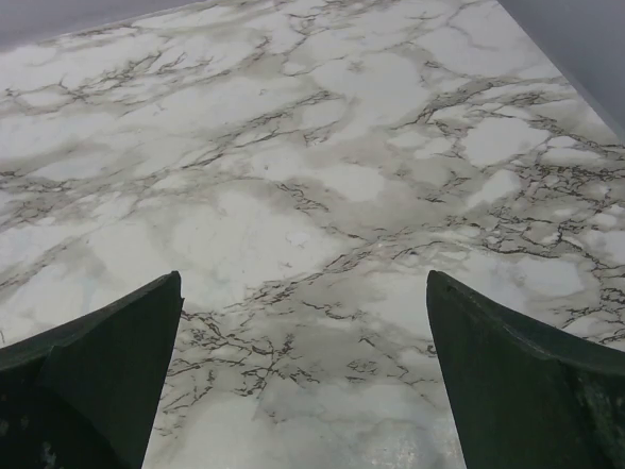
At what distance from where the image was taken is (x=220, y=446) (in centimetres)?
19.3

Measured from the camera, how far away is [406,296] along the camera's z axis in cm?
22.2

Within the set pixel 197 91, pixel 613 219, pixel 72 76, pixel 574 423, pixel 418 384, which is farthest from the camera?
pixel 72 76

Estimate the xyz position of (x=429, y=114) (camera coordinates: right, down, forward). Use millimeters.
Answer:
(84, -86, 297)

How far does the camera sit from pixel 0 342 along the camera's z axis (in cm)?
23.8

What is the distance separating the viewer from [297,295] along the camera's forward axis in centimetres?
23.1

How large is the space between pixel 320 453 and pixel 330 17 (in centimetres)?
36.4

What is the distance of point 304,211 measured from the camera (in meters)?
0.263

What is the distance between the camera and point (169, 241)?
263 mm

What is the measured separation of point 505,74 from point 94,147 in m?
0.322

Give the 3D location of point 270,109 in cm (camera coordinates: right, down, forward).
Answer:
(-3.3, -9.8, 32.4)

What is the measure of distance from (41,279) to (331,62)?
268 mm

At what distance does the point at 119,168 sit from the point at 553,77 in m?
0.329

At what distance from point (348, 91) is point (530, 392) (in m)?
0.286

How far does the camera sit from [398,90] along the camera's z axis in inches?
12.42

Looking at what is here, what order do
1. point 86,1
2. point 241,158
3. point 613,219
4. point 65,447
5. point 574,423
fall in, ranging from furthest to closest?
point 86,1 > point 241,158 > point 613,219 > point 65,447 > point 574,423

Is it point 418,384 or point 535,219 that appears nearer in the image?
point 418,384

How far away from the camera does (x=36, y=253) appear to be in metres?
0.272

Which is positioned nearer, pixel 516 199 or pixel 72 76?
pixel 516 199

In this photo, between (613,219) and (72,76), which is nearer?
(613,219)

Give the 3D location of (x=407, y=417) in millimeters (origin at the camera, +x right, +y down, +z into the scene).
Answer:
(43, 83, 189)

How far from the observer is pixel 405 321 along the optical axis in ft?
0.702

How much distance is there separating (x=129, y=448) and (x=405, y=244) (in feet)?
0.567
